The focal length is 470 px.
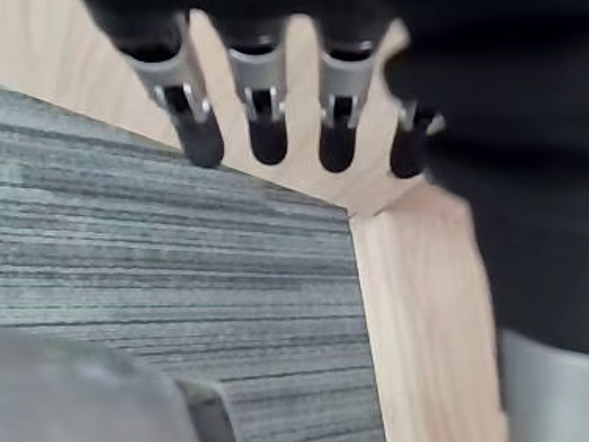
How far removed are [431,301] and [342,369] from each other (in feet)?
0.423

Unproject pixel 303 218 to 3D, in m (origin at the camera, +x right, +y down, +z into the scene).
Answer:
(0.011, -0.003, 0.581)

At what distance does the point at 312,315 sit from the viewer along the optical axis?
21.05 inches

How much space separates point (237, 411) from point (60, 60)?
33.6cm

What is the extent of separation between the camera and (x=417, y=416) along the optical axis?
1.547 feet

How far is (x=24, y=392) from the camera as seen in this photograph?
101 millimetres

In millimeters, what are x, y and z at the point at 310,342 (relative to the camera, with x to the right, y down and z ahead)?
(19, 136, 522)

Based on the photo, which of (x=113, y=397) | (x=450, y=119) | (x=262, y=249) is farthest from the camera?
(x=262, y=249)

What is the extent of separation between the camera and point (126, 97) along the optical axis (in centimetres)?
42.0

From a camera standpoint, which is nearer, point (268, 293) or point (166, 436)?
point (166, 436)

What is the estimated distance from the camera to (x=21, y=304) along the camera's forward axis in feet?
1.368

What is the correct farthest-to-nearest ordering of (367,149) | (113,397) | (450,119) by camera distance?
(367,149)
(113,397)
(450,119)

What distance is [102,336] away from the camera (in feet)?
1.420

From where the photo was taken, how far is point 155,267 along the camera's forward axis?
47.9 cm

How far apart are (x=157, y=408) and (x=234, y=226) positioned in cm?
41.9

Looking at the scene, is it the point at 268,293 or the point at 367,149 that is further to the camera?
the point at 268,293

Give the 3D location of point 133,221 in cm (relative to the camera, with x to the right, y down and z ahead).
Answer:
(-15.8, 0.2, 48.8)

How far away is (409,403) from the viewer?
1.600ft

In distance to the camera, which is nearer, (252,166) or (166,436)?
(166,436)

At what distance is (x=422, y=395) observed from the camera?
47.8 centimetres

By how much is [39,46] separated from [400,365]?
0.435 metres

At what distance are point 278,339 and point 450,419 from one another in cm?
20.4

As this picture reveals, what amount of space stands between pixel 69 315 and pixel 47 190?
0.120 metres
